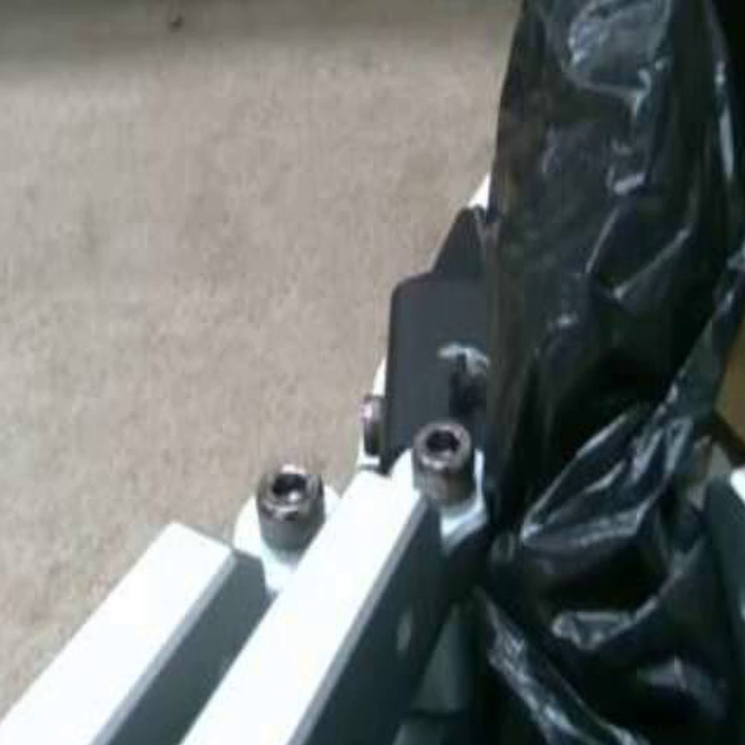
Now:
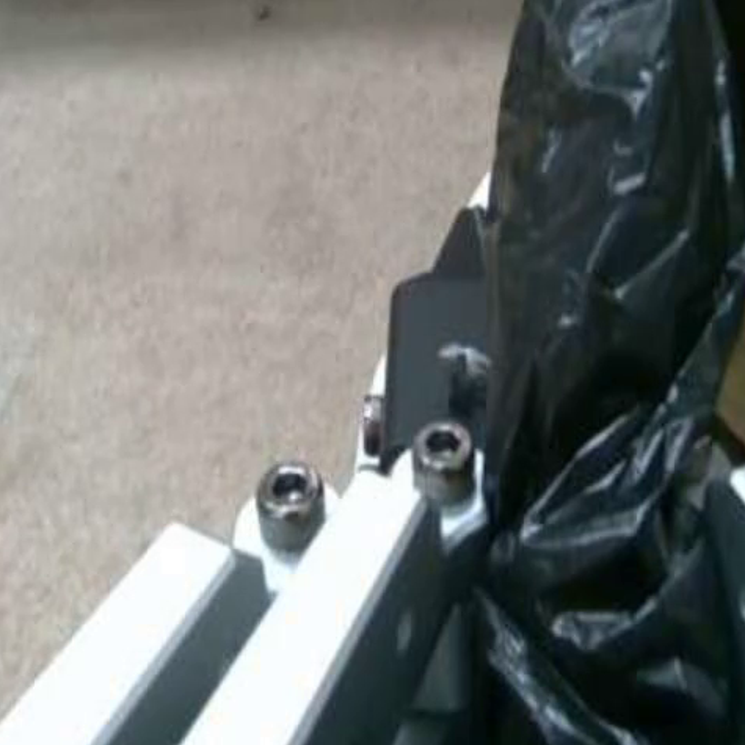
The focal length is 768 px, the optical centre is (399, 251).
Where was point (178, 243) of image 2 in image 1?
[88, 258]
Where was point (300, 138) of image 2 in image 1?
[213, 147]
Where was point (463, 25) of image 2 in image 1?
[376, 29]
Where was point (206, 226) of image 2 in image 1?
[117, 240]
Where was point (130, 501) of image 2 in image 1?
[39, 523]
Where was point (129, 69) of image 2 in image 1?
[37, 83]
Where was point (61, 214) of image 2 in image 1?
out of view
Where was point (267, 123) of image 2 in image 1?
[180, 132]
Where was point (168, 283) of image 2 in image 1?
[78, 299]
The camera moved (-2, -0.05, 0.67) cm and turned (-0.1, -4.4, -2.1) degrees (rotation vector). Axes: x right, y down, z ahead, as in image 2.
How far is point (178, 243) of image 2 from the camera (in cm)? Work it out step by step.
In image 1: (88, 258)
Lens distortion: small
With the camera's turn undone = (88, 258) rotated by (0.1, 4.4, 2.1) degrees = (155, 246)
Shift in x = 155 - 178 = -23 px
Pixels from centre = 155 - 399 = -244 px
Depth = (focal length · move right - pixels from centre · move ahead) / shift = (768 · (-2) - (-244) · 0.67) / (-23) = (-1536 - (-163.48)) / (-23) = -1372.52 / (-23) = 59.7 cm
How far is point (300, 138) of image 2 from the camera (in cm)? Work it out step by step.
In image 1: (213, 147)
Lens distortion: small, but non-square pixels can throw off triangulation
Depth by eye ≈ 65.7 cm
